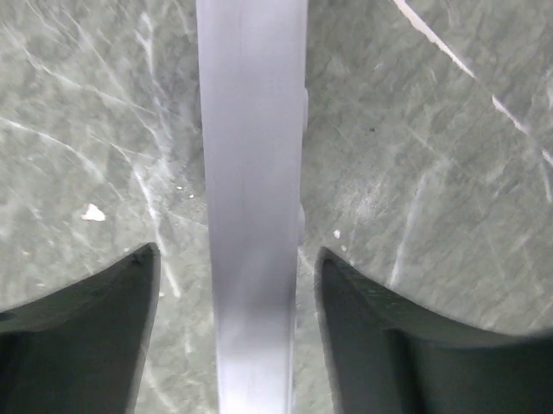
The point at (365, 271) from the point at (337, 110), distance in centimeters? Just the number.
9.4
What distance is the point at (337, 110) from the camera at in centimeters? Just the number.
18.6
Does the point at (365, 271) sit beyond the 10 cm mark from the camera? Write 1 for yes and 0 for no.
1
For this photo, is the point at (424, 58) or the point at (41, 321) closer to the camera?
point at (41, 321)
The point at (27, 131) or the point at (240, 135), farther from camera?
point at (27, 131)
